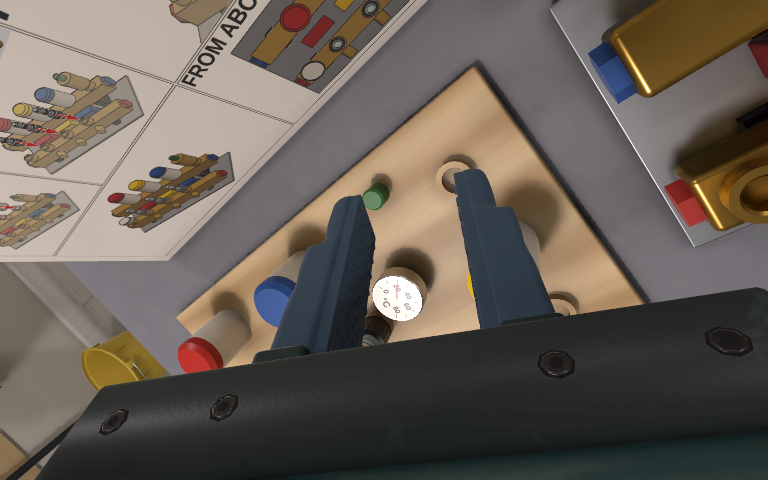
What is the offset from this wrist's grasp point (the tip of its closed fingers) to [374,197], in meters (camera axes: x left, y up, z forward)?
(0.017, 0.018, 0.139)

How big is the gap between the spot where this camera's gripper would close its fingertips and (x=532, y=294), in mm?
73

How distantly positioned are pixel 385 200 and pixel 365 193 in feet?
0.050

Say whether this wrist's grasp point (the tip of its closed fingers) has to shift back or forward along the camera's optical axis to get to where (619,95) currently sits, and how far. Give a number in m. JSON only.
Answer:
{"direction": "forward", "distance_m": 0.038}

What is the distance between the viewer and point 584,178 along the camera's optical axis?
0.268 meters

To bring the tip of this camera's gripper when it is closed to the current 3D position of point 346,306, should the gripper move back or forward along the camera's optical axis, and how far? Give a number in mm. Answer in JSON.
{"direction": "back", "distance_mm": 44}

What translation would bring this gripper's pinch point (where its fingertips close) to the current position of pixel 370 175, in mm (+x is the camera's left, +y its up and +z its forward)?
(20, 35, 151)

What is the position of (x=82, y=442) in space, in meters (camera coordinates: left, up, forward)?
(0.049, -0.033, 0.068)

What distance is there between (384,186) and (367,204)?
0.061 feet

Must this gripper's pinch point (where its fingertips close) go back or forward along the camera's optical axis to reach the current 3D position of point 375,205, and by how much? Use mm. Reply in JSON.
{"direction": "forward", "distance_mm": 142}

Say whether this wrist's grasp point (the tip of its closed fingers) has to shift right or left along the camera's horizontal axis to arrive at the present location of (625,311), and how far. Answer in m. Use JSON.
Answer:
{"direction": "right", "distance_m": 0.025}

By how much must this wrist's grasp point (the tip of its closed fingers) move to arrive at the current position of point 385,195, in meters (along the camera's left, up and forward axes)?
(0.009, 0.020, 0.144)

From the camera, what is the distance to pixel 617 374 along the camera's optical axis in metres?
0.053

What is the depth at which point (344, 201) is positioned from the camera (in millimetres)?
146

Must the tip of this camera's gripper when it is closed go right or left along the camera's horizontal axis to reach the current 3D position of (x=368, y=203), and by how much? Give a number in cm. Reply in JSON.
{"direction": "left", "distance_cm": 2.1}

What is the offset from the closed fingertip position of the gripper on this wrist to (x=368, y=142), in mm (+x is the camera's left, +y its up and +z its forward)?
(22, 59, 151)

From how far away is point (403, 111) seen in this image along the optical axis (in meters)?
0.286

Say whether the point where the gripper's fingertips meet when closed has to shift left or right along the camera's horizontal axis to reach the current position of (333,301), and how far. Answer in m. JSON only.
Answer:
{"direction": "left", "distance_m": 0.023}

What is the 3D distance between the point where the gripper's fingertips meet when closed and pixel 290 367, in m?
0.093

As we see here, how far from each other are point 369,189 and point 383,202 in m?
0.013
